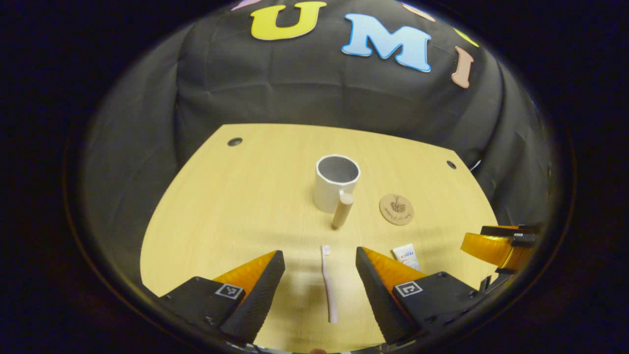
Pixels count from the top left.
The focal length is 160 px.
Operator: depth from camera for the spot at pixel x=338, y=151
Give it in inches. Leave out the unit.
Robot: 20.7
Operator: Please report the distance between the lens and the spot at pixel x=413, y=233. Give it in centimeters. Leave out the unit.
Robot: 29.9
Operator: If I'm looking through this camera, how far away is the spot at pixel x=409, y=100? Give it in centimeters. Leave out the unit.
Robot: 51.2
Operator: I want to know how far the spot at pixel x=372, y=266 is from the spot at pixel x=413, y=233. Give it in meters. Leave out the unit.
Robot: 0.282
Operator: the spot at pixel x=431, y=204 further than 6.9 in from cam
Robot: Yes
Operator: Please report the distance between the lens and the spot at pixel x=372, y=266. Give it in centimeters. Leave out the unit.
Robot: 10.1
